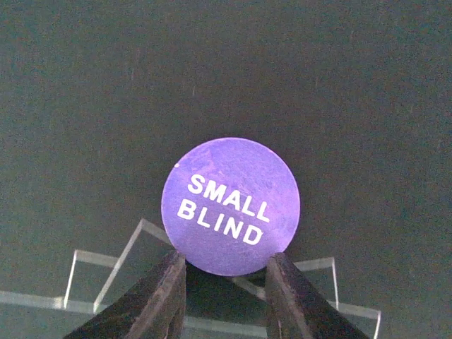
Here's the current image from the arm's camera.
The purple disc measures 45 millimetres across.
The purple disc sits 89 millimetres from the camera.
